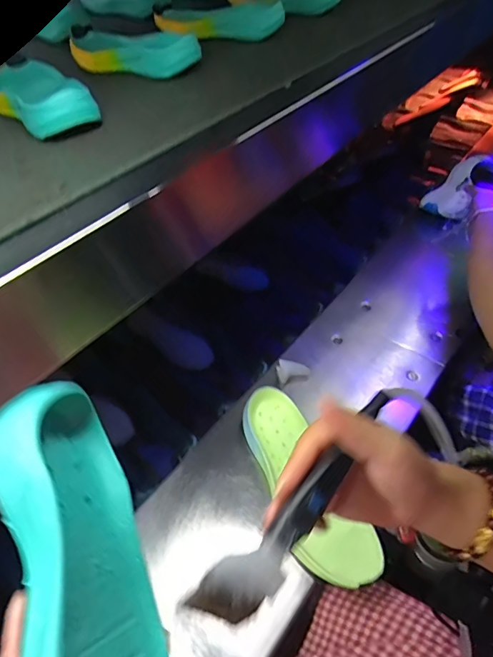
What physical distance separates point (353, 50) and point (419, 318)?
514 mm

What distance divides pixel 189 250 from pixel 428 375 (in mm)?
466

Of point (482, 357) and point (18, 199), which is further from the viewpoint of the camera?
point (482, 357)

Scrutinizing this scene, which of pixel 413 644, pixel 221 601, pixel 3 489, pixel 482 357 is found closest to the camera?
pixel 221 601

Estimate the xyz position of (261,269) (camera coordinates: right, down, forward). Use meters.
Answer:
(0.031, -0.126, 0.950)

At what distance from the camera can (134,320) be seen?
2.801 feet

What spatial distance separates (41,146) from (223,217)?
1.236 ft

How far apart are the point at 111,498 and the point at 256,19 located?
0.652 metres

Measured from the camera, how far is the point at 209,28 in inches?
27.01

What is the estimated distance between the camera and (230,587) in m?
0.209

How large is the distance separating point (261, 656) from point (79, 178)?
1.815ft

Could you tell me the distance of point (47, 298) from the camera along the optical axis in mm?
706

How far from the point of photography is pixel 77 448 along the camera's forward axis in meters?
0.284

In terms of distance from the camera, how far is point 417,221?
108.8 centimetres

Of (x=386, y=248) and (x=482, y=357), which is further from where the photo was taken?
(x=386, y=248)

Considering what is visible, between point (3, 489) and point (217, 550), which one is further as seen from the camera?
point (217, 550)

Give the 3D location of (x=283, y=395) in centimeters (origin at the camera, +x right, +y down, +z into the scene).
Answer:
(5.6, 10.2, 68.0)

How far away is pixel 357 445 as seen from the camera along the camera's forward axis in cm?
25.2

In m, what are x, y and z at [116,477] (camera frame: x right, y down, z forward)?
(-0.084, 0.096, 0.287)

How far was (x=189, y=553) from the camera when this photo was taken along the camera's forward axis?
0.579m

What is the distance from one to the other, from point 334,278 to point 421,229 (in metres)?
0.236

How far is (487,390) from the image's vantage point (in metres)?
0.857

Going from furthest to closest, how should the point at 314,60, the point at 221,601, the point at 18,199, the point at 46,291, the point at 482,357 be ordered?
the point at 482,357 → the point at 46,291 → the point at 314,60 → the point at 18,199 → the point at 221,601
